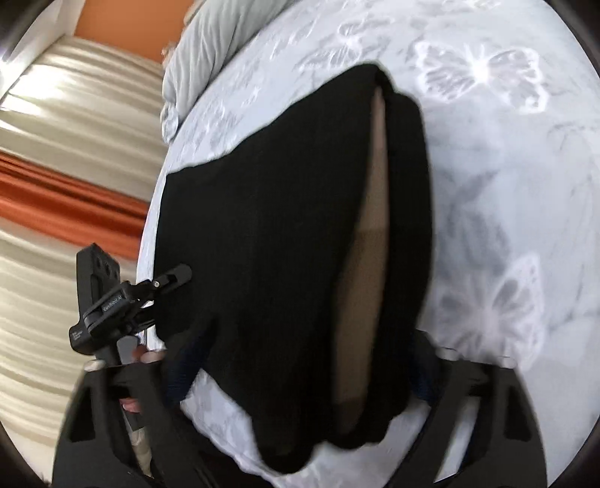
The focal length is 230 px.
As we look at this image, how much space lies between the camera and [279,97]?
252 millimetres

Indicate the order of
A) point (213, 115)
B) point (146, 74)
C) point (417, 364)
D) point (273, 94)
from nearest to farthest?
1. point (417, 364)
2. point (273, 94)
3. point (213, 115)
4. point (146, 74)

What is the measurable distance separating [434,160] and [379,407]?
0.130 metres

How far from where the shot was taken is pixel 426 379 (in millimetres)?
64

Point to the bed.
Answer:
(506,187)

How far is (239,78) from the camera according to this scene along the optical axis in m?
0.442

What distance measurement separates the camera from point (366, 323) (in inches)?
3.59

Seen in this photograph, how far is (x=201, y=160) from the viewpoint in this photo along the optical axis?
40.8 cm

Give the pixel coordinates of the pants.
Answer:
(262, 225)

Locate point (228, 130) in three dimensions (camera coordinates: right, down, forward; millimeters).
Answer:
(-117, -195, 347)

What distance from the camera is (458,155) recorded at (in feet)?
0.319

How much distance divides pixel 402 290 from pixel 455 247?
0.035 metres

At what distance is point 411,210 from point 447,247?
26mm

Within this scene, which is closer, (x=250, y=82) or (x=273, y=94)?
(x=273, y=94)

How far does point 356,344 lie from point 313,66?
11.49 inches

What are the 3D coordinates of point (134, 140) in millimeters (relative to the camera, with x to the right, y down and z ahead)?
(-1261, -802, 1312)

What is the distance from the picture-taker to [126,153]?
1.261m

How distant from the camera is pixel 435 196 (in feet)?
0.342

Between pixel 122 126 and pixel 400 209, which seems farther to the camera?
pixel 122 126
